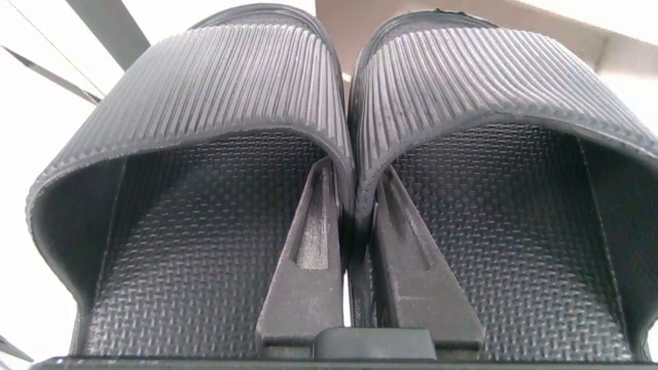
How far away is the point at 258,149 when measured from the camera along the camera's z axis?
0.132m

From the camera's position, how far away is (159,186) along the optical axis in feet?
0.408

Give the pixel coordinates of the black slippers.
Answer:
(236, 154)
